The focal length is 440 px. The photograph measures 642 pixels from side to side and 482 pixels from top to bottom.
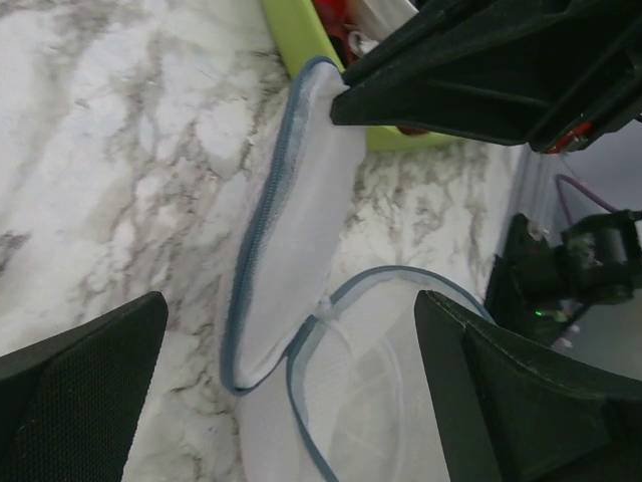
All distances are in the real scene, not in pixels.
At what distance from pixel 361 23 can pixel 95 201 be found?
0.296 meters

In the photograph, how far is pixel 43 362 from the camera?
0.271ft

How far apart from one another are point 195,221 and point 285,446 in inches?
6.95

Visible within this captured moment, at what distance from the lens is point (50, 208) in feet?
0.890

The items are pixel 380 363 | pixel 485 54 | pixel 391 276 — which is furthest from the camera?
pixel 391 276

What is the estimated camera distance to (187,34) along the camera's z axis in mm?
375

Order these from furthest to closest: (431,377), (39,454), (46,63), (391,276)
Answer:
(391,276)
(46,63)
(431,377)
(39,454)

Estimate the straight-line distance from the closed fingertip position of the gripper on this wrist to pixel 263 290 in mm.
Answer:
13

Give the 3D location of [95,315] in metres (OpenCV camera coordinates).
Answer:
(-0.142, 0.047, 0.268)

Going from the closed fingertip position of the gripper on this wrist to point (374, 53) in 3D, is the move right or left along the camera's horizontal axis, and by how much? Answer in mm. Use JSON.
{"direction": "right", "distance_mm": 30}

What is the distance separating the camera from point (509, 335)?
10.2 cm

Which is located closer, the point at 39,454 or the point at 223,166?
the point at 39,454

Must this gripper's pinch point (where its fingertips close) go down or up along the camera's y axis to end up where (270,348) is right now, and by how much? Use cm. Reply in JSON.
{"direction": "down", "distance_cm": 2.4}

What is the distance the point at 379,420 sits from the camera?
0.363m

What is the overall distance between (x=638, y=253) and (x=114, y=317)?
0.470 metres

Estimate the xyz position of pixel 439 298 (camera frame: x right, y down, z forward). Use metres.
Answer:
(0.036, 0.018, 0.133)

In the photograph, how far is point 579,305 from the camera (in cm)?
54.4

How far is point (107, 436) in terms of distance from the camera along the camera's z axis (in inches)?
4.01

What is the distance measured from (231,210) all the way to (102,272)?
0.108 meters

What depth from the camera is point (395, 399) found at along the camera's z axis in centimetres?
37.9

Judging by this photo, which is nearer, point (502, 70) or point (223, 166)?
point (502, 70)

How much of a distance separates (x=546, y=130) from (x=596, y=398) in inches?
5.45

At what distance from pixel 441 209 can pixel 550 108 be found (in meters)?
0.349

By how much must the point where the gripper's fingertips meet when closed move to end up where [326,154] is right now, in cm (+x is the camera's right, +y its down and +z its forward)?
(1.3, -5.5, 2.6)

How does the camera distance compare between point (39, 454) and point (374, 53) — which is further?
point (374, 53)

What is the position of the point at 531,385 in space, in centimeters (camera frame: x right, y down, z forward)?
(3.6, 2.5, 7.4)

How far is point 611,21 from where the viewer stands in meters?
0.131
